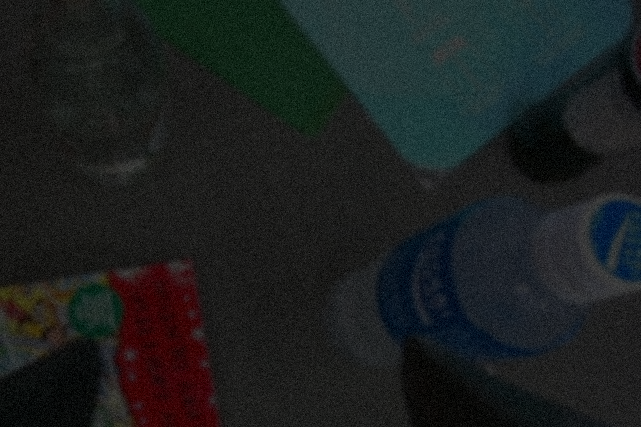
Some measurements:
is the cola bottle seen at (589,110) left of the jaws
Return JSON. {"value": false}
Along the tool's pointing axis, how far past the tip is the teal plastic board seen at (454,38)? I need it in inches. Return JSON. {"value_in": 12.3}
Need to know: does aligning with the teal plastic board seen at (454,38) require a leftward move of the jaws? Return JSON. {"value": false}
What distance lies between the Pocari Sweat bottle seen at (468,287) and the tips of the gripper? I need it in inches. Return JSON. {"value_in": 3.5}
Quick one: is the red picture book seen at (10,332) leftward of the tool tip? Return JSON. {"value": true}
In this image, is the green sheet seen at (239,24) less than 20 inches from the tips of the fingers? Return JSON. {"value": true}
